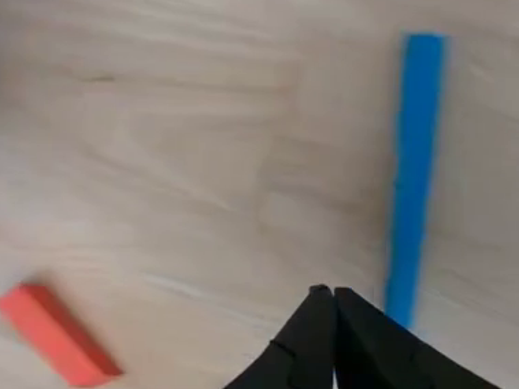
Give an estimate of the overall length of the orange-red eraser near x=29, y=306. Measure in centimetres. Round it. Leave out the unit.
5

